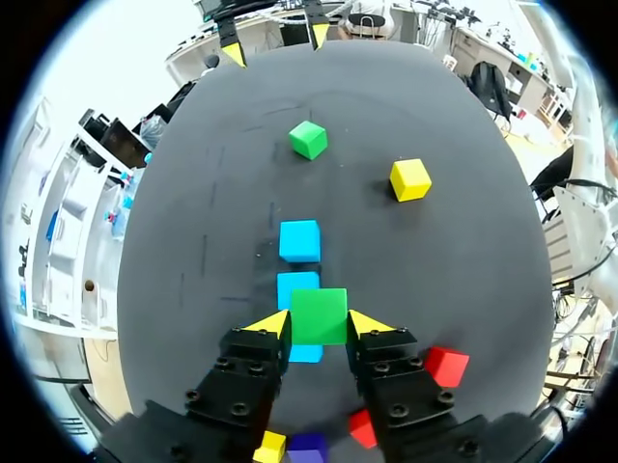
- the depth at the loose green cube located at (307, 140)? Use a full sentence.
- The camera's distance to the loose green cube located at (307, 140) comes out to 7.8in.
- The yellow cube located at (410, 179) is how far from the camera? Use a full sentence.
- Seen from the camera, the yellow cube located at (410, 179) lies at a depth of 6.7in.
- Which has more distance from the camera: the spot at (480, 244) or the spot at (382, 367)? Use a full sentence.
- Of the spot at (382, 367) and the spot at (480, 244), the camera is farther from the spot at (480, 244).
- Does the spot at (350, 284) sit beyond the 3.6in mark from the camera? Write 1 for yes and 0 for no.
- 1
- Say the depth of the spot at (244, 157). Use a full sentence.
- The spot at (244, 157) is at a depth of 9.5in.
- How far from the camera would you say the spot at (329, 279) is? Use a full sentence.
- The camera sees the spot at (329, 279) at a depth of 7.1in.
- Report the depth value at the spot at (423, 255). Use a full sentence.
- From the look of it, the spot at (423, 255) is 6.9in from the camera.
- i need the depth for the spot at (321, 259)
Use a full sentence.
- The estimated depth of the spot at (321, 259) from the camera is 7.4in.
